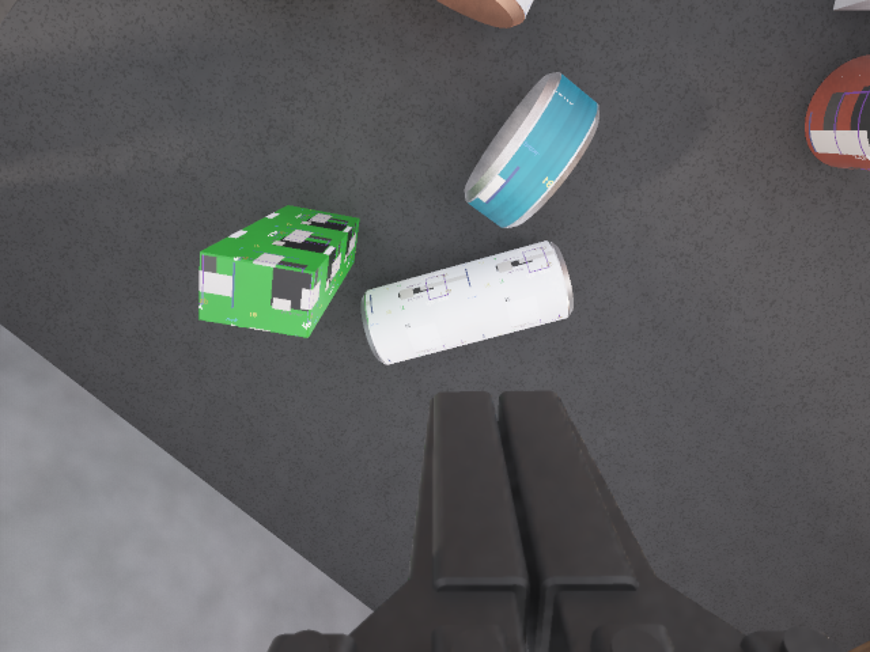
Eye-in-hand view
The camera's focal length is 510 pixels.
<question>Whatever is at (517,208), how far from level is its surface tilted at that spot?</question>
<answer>around 40 deg</answer>
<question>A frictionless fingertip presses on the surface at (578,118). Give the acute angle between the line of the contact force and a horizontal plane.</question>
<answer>around 52 deg</answer>
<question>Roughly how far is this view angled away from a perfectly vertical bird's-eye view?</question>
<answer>around 21 deg</answer>
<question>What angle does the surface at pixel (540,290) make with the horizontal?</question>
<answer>around 11 deg</answer>
